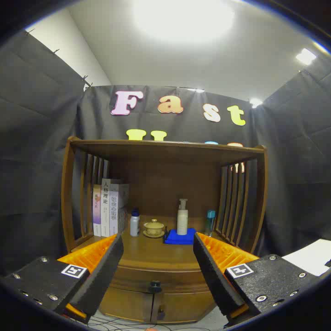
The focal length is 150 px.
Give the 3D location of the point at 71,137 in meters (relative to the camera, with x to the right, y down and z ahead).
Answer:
(-0.266, -0.096, 0.363)

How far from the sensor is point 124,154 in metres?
0.50

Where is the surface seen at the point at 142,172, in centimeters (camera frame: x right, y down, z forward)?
(-10.8, 4.0, 69.2)

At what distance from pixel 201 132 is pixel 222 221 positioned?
881 mm

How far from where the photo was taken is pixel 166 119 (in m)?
1.24

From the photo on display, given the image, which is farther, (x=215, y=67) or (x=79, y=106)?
(x=215, y=67)

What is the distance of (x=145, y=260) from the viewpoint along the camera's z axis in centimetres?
36.2

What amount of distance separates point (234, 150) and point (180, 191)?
0.39 metres

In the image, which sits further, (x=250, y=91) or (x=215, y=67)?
(x=250, y=91)

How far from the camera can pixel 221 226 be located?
601mm

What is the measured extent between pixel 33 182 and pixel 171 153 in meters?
0.89

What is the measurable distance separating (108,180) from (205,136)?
0.97m

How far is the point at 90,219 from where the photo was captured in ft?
1.57

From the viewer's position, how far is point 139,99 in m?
1.26

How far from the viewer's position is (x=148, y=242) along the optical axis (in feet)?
1.64

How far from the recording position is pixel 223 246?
0.345ft

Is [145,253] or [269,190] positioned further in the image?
[269,190]

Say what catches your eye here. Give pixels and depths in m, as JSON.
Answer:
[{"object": "lidded cup", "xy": [154, 227], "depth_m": 0.540}, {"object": "wooden cabinet", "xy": [68, 193], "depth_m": 0.347}, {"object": "small white bottle", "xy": [134, 223], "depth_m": 0.537}, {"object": "pump bottle", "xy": [182, 217], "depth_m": 0.582}, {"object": "teal bottle", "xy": [210, 221], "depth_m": 0.575}, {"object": "blue cloth", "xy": [179, 238], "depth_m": 0.522}]
